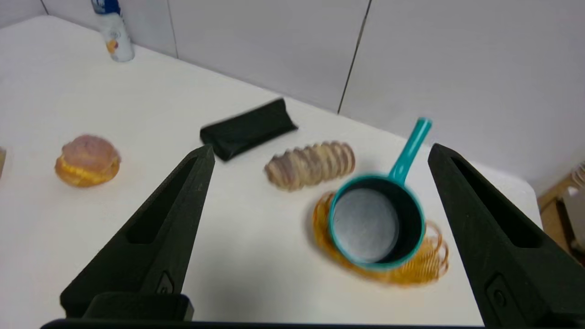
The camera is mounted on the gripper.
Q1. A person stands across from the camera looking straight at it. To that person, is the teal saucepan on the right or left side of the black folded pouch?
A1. left

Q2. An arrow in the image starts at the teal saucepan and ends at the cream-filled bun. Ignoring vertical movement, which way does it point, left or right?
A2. left

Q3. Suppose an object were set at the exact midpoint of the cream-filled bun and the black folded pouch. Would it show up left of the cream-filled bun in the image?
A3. no

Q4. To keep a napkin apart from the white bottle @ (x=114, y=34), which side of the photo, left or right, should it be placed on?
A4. right

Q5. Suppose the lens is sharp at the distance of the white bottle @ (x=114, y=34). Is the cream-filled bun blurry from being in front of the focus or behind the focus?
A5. in front of the focus

